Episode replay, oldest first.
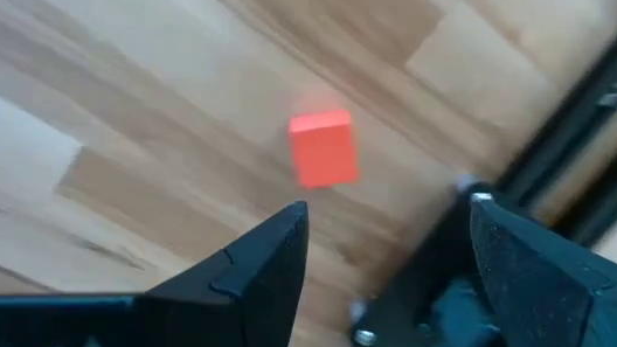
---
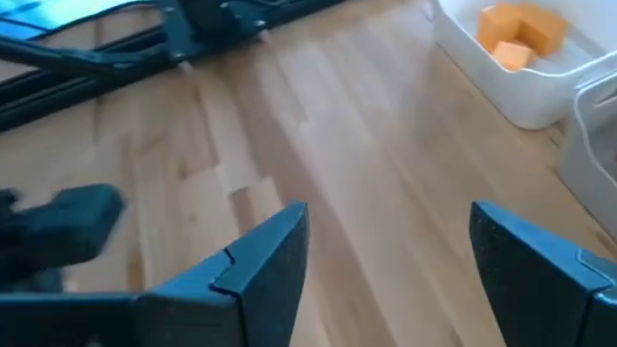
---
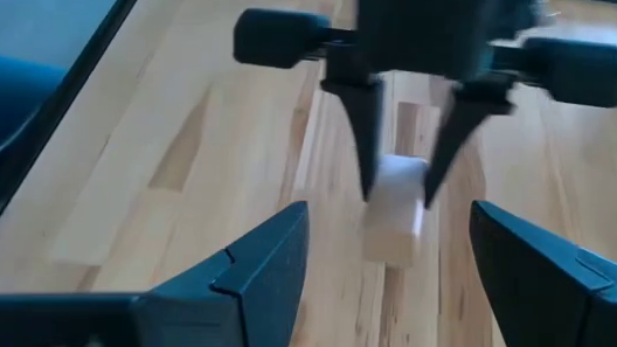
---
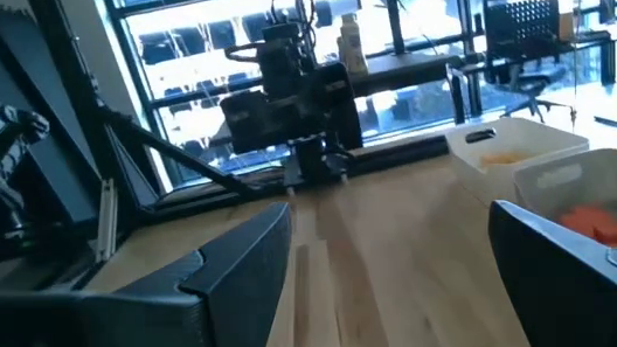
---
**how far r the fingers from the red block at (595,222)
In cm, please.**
38.2

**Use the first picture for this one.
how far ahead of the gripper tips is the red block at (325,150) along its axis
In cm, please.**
7.4

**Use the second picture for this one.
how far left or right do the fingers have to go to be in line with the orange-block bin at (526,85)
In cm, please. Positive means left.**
-13.2

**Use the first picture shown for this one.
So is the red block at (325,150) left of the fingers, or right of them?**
left

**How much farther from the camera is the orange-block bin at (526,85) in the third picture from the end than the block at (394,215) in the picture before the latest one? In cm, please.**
10.6

